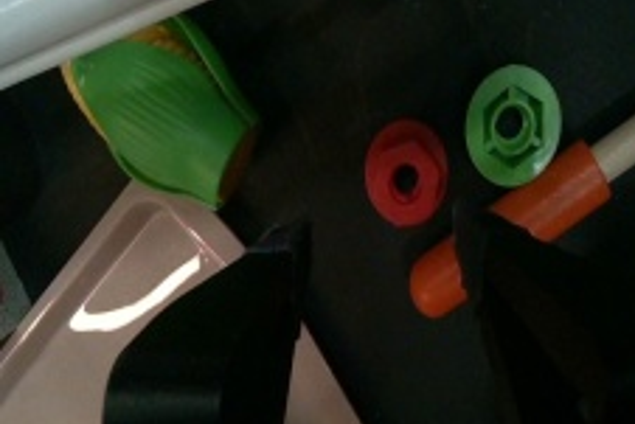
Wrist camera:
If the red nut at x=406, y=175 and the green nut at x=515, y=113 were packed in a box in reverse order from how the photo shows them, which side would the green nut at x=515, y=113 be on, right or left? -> left
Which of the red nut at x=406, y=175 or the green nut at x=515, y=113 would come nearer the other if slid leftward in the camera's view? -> the green nut
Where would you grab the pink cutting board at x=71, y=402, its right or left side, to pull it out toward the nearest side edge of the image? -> left
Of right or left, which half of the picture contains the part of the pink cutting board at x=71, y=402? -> left
